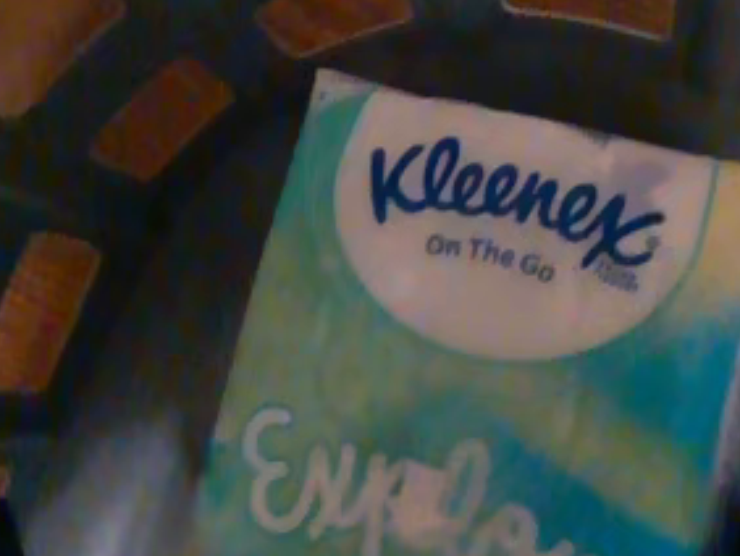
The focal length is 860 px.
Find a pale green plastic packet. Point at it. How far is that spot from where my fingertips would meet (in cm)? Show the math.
Where the fingertips would meet: pixel (378, 542), depth ~ 9.5 cm
Pale green plastic packet: pixel (502, 347), depth ~ 8.6 cm
Forward = object depth - fingertip depth = 8.6 - 9.5 = -0.9 cm
Right of the fingertips ~ 1.2 cm
Down from the fingertips ~ -2.3 cm
Straight-line distance = sqrt(forward**2 + right**2 + down**2) = sqrt((-0.9)**2 + 1.2**2 + (-2.3)**2) = 2.7 cm
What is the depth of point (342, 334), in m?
0.090
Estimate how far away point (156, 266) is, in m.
0.122
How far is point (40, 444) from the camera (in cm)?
11.4
